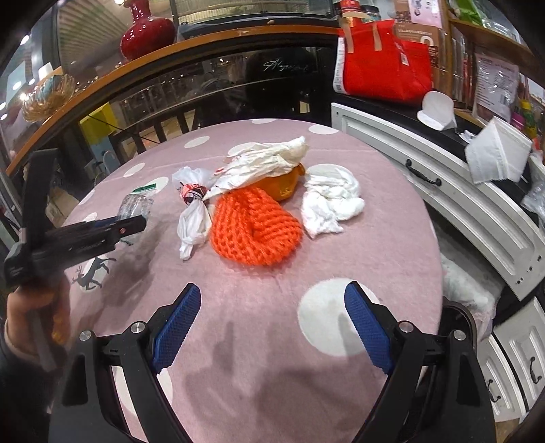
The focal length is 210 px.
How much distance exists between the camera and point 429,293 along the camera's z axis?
142 mm

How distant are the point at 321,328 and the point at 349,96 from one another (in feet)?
2.14

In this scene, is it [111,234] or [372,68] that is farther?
[372,68]

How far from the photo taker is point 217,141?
45.2 cm

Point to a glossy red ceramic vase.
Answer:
[146, 29]

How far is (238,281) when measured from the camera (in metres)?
0.18

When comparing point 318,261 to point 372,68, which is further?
point 372,68

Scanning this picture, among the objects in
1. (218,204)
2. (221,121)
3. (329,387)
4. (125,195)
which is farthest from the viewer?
(221,121)

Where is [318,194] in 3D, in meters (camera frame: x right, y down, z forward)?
(0.047, -0.036, 0.211)

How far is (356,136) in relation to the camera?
0.56 m

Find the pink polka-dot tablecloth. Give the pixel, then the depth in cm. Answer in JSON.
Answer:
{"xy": [272, 306], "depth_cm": 16.3}

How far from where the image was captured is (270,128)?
45.7 cm

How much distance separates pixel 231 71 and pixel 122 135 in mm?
713

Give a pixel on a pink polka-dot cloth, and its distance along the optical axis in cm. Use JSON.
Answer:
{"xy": [340, 256], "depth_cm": 18.8}

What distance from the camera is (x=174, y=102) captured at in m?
0.93

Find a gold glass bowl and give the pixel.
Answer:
[47,97]

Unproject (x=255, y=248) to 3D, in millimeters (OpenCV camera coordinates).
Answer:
(-15, 16, 171)

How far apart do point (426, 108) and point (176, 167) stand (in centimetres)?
60.2

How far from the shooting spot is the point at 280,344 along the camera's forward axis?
14.0 cm

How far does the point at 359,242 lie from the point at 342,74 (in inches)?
23.08

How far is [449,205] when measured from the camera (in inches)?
13.56
